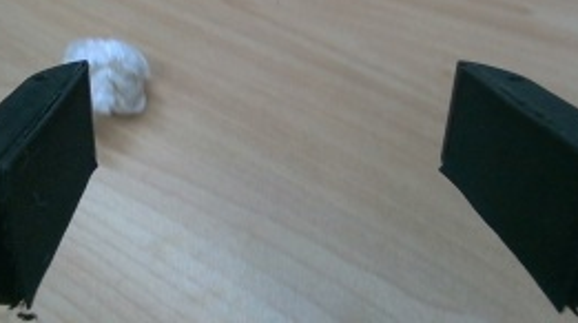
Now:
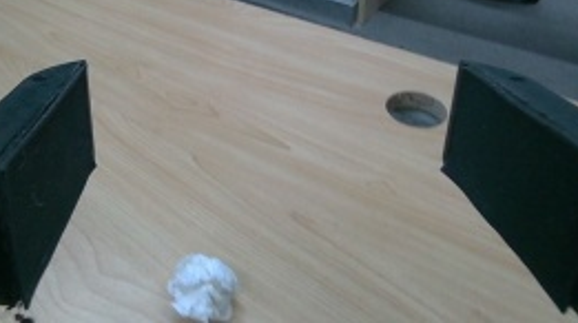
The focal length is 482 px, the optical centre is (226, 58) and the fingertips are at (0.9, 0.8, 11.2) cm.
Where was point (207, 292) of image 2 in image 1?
[106, 77]
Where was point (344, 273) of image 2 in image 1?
[287, 50]
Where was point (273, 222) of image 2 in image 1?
[201, 8]
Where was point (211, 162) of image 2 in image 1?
out of view
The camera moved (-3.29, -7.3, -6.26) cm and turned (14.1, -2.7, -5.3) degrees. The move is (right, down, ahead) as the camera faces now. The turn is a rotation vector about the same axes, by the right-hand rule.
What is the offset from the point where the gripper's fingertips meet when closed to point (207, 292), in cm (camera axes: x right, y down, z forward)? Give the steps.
Match in image 1: (106, 77)
Lens distortion: small
Without the rotation = (106, 77) rotated by (-14.1, 2.7, 5.3) degrees = (119, 188)
Disparity in y = 188 - 292 = -104 px
Pixels from centre = 188 - 58 = 130 px
Depth = (focal length * move down - pixels from centre * move ahead) / disparity = (482 * (-7.3) - 130 * (-6.26)) / (-104) = (-3518.6 - (-813.8)) / (-104) = -2704.8 / (-104) = 26.0 cm
Right of the camera = (x - centre x) * depth / focal length = (207 - 226) * 26.0 / 482 = -1.0 cm
Down from the camera = (y - centre y) * depth / focal length = (292 - 58) * 26.0 / 482 = 12.6 cm
Offset = (right, down, depth) - fingertips = (-1.0, 12.6, 26.0) - (0.9, 0.8, 11.2) = (-1.9, 11.8, 14.8) cm
Between the fingers? no
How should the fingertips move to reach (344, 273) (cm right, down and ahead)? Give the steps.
Match in image 1: (287, 50)
Lens distortion: small
Without the rotation = (287, 50) rotated by (-14.1, 2.7, 5.3) degrees = (307, 178)
Disparity in y = 178 - 273 = -95 px
Pixels from centre = 178 - 58 = 120 px
Depth = (focal length * move down - pixels from centre * move ahead) / disparity = (482 * (-7.3) - 120 * (-6.26)) / (-95) = (-3518.6 - (-751.2)) / (-95) = -2767.4 / (-95) = 29.1 cm
Right of the camera = (x - centre x) * depth / focal length = (344 - 226) * 29.1 / 482 = 7.1 cm
Down from the camera = (y - centre y) * depth / focal length = (273 - 58) * 29.1 / 482 = 13.0 cm
Offset = (right, down, depth) - fingertips = (7.1, 13.0, 29.1) - (0.9, 0.8, 11.2) = (6.2, 12.2, 17.9) cm
Between the fingers? no
